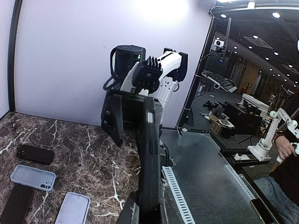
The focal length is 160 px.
- the black phone @ (35, 154) distance from viewpoint: 480 mm
- estimated depth of the grey case @ (33, 177): 397 mm
- camera-to-spot at pixel (125, 128) distance: 301 mm
- viewer distance to the spot at pixel (127, 171): 573 mm
- sensor-to-spot at pixel (26, 144) distance: 516 mm
- measured depth of the spot at pixel (54, 116): 799 mm
